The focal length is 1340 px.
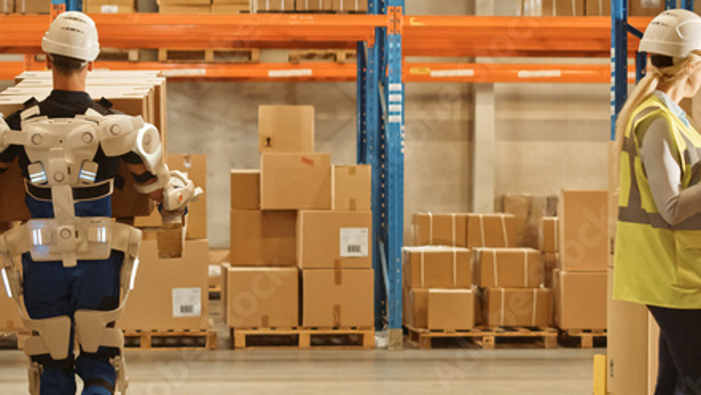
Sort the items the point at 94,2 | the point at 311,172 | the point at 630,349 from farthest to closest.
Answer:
the point at 94,2, the point at 311,172, the point at 630,349

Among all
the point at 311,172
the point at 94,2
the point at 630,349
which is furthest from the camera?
the point at 94,2

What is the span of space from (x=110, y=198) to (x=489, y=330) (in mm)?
7064

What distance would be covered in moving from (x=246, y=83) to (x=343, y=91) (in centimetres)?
121

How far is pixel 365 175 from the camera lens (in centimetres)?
1168

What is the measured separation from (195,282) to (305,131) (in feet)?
5.44

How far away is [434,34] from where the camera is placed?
12.6 meters

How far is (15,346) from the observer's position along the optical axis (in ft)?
40.2

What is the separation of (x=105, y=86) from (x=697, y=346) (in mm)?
3020

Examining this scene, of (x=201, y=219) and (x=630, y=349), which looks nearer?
(x=630, y=349)

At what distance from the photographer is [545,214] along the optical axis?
42.4 ft

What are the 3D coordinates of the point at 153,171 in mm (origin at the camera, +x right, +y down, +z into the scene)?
(-818, -108, 5591)

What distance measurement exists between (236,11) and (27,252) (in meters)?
8.16

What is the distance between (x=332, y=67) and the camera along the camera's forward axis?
604 inches

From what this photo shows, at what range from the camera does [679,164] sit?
462 centimetres

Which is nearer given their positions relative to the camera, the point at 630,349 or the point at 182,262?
the point at 630,349

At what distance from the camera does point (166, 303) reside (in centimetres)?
1181

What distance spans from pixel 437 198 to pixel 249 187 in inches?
206

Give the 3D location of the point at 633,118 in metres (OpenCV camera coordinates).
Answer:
(0.99, -0.28, 4.75)

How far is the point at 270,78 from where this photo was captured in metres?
15.4

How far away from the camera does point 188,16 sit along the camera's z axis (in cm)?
1225

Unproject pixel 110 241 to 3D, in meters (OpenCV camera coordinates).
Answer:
(-0.98, 0.18, 5.51)

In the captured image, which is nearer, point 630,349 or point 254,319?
point 630,349
